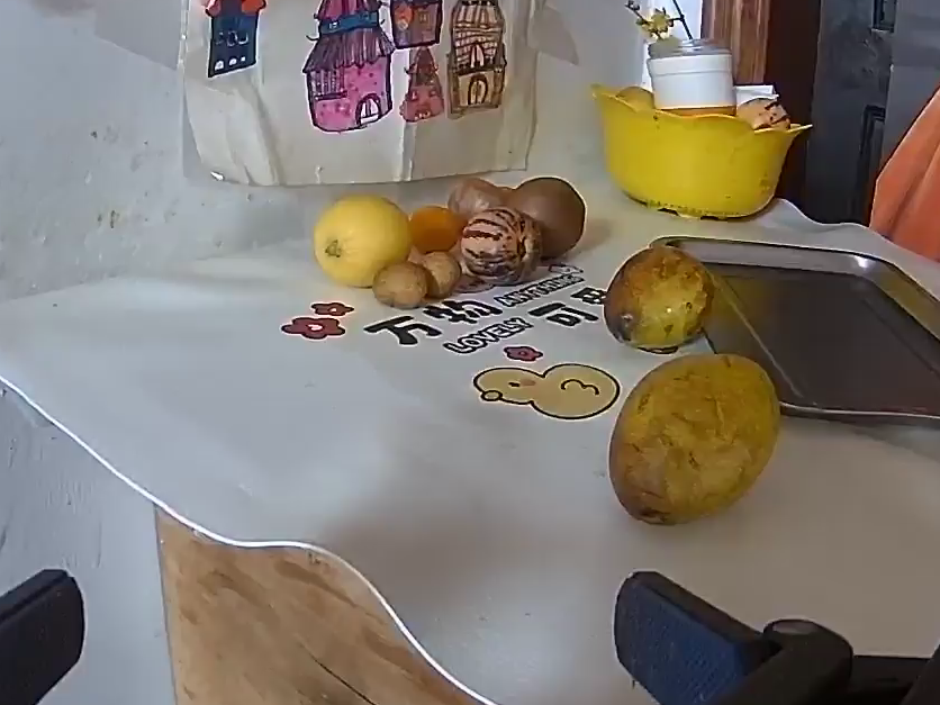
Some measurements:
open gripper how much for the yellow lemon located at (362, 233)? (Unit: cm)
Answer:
About 5.8 centimeters, judging by the image.
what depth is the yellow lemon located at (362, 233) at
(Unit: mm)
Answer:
Roughly 466 millimeters from the viewpoint.
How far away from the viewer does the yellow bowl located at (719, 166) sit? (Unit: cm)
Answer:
Roughly 67.0 centimeters.
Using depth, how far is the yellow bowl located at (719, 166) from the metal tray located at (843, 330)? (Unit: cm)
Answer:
25.7 centimeters or so.
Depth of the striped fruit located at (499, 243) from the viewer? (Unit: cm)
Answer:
Approximately 48.8 centimeters.
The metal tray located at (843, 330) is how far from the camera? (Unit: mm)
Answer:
Somewhere near 466 millimeters.
